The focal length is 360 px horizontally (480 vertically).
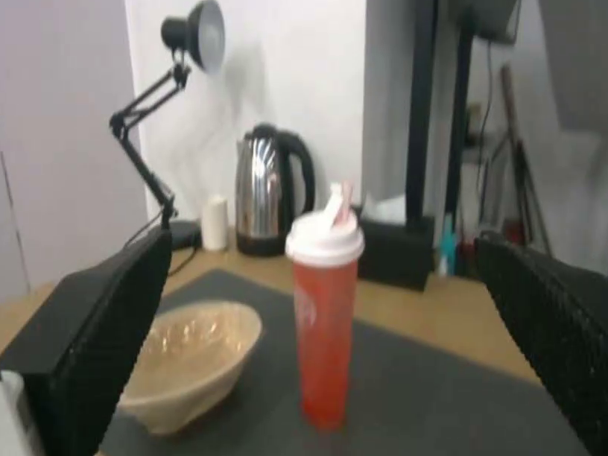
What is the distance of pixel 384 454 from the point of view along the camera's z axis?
0.41m

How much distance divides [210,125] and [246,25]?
9.99 inches

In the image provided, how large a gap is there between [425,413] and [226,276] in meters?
0.48

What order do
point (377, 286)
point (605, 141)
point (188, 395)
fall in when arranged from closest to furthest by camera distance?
point (188, 395) → point (377, 286) → point (605, 141)

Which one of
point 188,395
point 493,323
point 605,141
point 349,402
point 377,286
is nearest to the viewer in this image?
point 188,395

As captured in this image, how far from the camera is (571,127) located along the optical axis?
67.34 inches

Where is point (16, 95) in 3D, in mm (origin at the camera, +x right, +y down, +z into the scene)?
(-854, -295, 1046)

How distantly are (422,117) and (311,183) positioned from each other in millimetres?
301

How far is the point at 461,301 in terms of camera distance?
0.71 meters

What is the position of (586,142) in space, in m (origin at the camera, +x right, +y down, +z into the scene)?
(1.917, -0.435, 2.511)

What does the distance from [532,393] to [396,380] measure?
18.0 cm

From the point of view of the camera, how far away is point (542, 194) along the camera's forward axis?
2715mm

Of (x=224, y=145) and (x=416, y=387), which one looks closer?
(x=416, y=387)

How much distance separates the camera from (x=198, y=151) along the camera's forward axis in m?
1.15

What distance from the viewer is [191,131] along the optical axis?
1.15m

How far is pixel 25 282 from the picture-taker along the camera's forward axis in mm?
1140

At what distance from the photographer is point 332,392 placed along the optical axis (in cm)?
43.2

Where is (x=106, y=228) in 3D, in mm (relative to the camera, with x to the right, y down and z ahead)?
(-711, 1, 1278)

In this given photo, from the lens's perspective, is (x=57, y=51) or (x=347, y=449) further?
(x=57, y=51)

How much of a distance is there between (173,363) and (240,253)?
1.396 ft

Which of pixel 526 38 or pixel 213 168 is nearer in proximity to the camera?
pixel 213 168

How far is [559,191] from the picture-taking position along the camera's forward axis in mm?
2661

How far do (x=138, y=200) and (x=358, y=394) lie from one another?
43.72 inches
